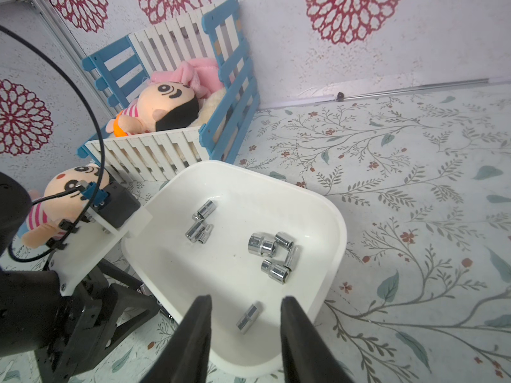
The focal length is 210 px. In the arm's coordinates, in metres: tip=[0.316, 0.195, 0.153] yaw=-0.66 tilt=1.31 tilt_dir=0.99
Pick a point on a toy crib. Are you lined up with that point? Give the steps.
Toy crib: at (148, 156)
Spot straight below the gripper: (277, 355)
Error right in the picture ≈ -0.212 m
Error up in the picture ≈ 0.301 m
Picture right, in the arm's axes = (cos(yaw), sin(yaw)) = (cos(-0.66), sin(-0.66)) = (0.790, -0.613)
Picture up, in the arm's axes = (-sin(yaw), cos(yaw)) = (0.613, 0.790)
Move = error right × picture right + error up × picture up = -0.212 × (0.790, -0.613) + 0.301 × (0.613, 0.790) = (0.017, 0.368) m
New position = tip + move = (0.316, 0.195) + (0.017, 0.368) = (0.333, 0.563) m
Length of the move = √(0.017² + 0.368²) = 0.368 m
Lined up (within 0.02 m)? 0.368 ≥ 0.02, so no
